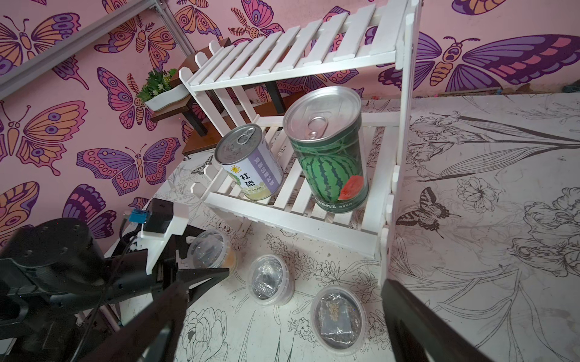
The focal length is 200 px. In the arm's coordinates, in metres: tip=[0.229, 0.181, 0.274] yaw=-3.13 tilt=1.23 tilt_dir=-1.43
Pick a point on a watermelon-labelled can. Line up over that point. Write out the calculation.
Watermelon-labelled can: at (323, 121)
Spot straight below the gripper: (348, 344)
Offset right in the image ≈ 0.032 m (as if seen from straight overhead; perspective puts the point's pixel left of the landing spot)
Offset up in the image ≈ 0.139 m
Image right, in the arm's axes = (cos(yaw), sin(yaw)) = (cos(-3.13), sin(-3.13)) = (-1.000, -0.012)
Image up, in the arm's axes = (-sin(yaw), cos(yaw)) = (0.012, -1.000)
Move = offset right × image right + offset up × image up = 0.032 × (-1.000, -0.012) + 0.139 × (0.012, -1.000) = (-0.030, -0.139) m
Goal = tip + move = (0.229, 0.181) + (-0.030, -0.139) = (0.199, 0.042) m
Length of the move = √((-0.030)² + (-0.139)²) = 0.142 m
Lined up to begin with (within 0.02 m)? 0.142 ≥ 0.02, so no
